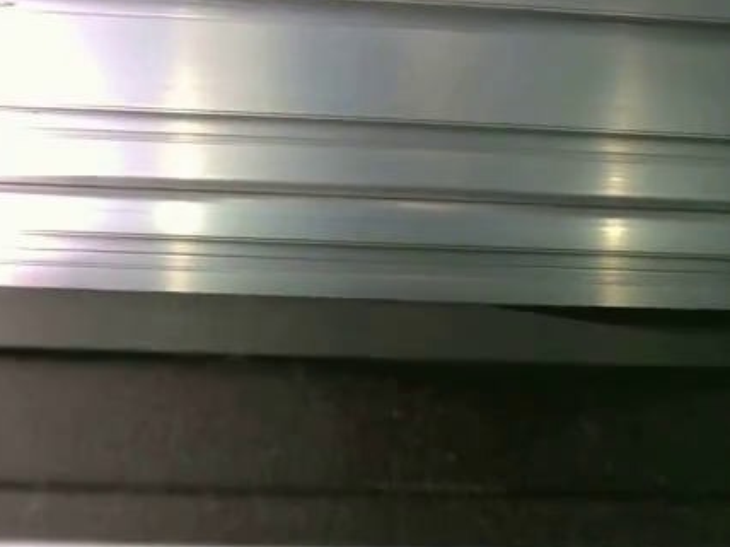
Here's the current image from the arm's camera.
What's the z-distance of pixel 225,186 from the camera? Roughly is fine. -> 22 cm
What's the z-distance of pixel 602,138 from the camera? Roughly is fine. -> 22 cm
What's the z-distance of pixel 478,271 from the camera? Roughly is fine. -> 23 cm
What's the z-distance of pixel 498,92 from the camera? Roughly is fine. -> 22 cm
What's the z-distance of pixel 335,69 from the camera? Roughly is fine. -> 22 cm
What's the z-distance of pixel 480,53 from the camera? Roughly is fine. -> 21 cm
